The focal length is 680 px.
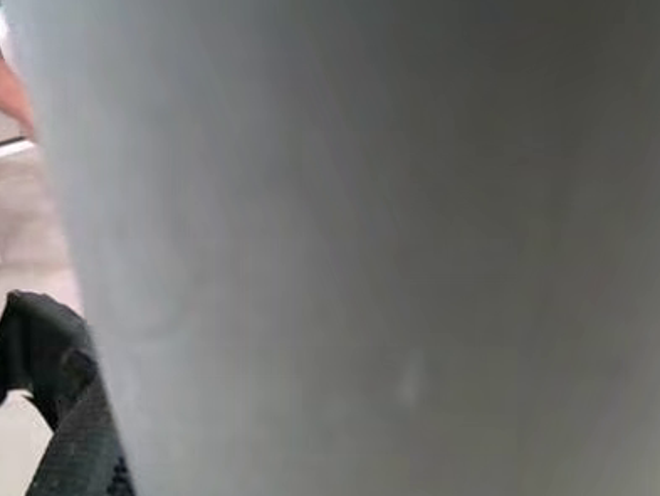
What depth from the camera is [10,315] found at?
5.55 inches

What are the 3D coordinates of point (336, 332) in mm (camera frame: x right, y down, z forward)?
(0, 6, 48)

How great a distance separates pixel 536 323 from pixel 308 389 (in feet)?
0.06

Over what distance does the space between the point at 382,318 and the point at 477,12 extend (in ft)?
0.07

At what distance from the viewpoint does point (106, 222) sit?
0.162ft

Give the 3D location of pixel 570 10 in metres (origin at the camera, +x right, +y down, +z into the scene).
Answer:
(0.013, -0.013, 0.037)

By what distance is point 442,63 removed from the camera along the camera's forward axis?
0.127 ft

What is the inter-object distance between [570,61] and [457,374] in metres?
0.02

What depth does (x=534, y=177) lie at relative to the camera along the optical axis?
0.04 m

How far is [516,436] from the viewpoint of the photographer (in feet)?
0.17

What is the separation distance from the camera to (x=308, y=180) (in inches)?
1.70

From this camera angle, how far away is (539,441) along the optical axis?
52 millimetres

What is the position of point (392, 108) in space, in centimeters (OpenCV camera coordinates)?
(0.4, -0.8, 4.0)

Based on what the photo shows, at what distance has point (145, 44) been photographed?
0.04m

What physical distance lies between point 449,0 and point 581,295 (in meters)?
0.02

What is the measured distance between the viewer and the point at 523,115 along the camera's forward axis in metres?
0.04
